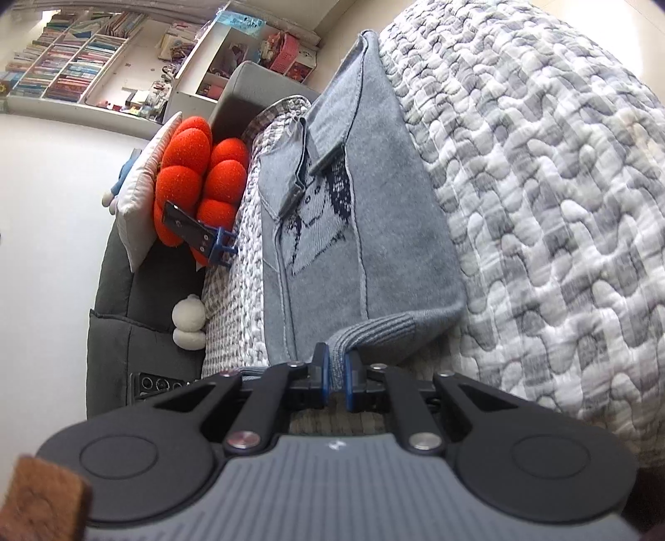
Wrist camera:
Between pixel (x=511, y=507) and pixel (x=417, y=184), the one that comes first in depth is pixel (x=511, y=507).
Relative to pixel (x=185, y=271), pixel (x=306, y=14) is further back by 56.9 centimeters.
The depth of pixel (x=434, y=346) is 19.7 centimeters.
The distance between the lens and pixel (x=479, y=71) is 19.2 centimeters.
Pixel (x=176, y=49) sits 137.4 centimeters from the camera.
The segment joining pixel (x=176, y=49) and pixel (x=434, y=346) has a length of 217.4 centimeters.
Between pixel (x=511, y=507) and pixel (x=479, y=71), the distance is 27.4 centimeters.
